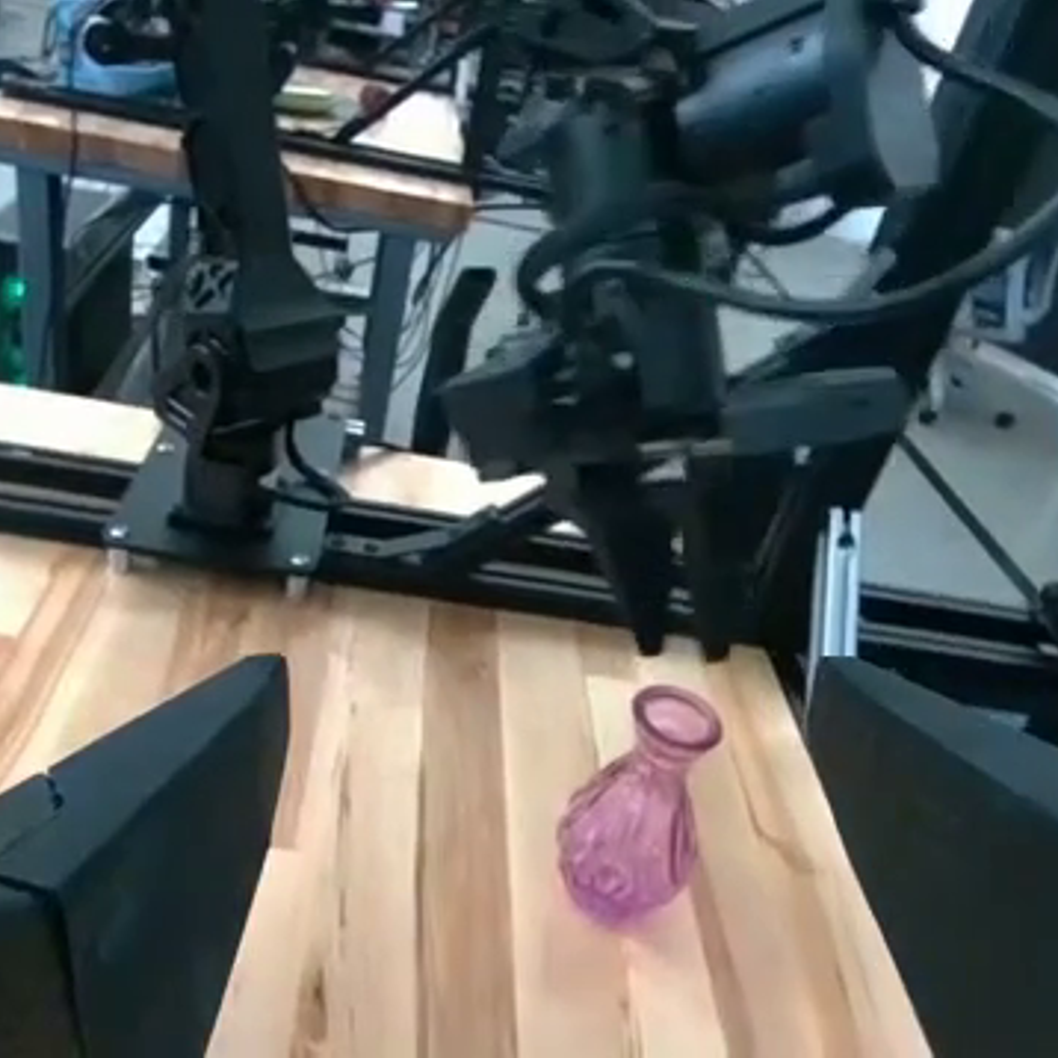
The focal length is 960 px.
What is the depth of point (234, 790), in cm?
8.8
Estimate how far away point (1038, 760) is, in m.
0.078
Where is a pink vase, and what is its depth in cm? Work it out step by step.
Location: (625, 834)
Edges: (591, 780), (694, 832)
Apparent size = √((694 - 591)² + (832 - 780)²) = 115 px
Actual size ≈ 4.9 cm
Depth = focal length × actual size / apparent size = 960 × 4.9 / 115 = 40.9 cm
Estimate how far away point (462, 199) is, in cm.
151.4
